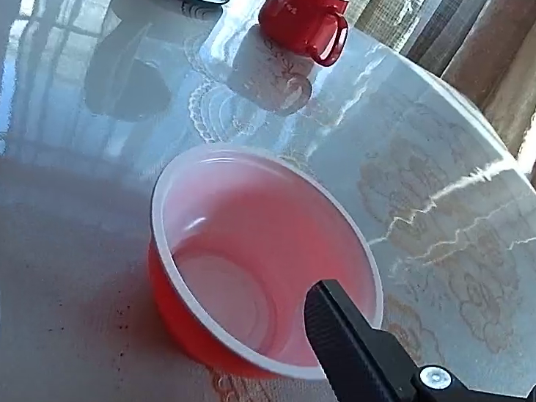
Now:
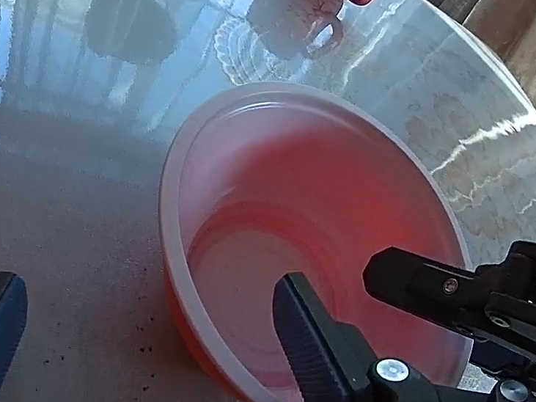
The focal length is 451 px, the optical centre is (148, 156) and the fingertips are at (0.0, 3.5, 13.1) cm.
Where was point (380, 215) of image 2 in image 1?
[318, 258]
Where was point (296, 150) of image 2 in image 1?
[246, 198]
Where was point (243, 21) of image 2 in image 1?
[221, 83]
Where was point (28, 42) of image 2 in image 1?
[29, 99]
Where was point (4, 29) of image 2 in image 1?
[7, 87]
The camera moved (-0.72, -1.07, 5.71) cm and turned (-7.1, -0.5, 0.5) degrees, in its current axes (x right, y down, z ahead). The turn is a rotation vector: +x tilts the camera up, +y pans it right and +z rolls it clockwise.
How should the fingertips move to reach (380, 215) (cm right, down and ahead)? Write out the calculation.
Match in image 1: (318, 258)
Lens distortion: too large to triangulate
Estimated depth ≈ 16.0 cm
Right of the camera ≈ 9.2 cm
Down from the camera ≈ 2.3 cm
Offset = (right, down, depth) - fingertips = (9.2, 2.3, 16.0) - (0.0, 3.5, 13.1) = (9.2, -1.2, 2.9) cm
If I closed now, would that point be between the fingertips? no
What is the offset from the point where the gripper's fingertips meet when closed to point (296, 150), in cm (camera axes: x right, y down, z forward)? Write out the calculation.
Match in image 1: (246, 198)
Lens distortion: too large to triangulate
Estimated depth ≈ 16.2 cm
Right of the camera ≈ 5.5 cm
Down from the camera ≈ -0.2 cm
Offset = (right, down, depth) - fingertips = (5.5, -0.2, 16.2) - (0.0, 3.5, 13.1) = (5.5, -3.7, 3.1) cm
If I closed now, would that point be between the fingertips? no
